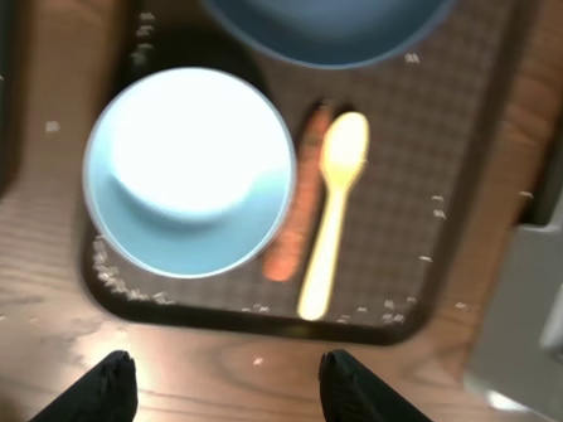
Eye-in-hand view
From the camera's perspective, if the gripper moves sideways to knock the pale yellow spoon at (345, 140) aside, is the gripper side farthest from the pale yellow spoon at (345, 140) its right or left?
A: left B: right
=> A
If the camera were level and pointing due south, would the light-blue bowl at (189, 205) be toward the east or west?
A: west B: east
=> B
